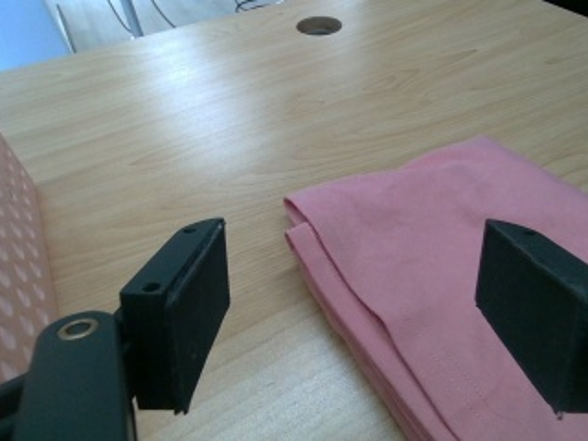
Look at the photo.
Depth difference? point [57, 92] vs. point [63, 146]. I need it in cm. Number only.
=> 5.6
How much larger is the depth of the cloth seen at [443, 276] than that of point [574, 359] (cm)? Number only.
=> 12.1
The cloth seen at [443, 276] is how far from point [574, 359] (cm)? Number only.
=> 12.3
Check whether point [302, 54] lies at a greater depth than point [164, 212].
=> yes
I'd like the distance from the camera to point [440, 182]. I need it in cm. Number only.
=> 22.5
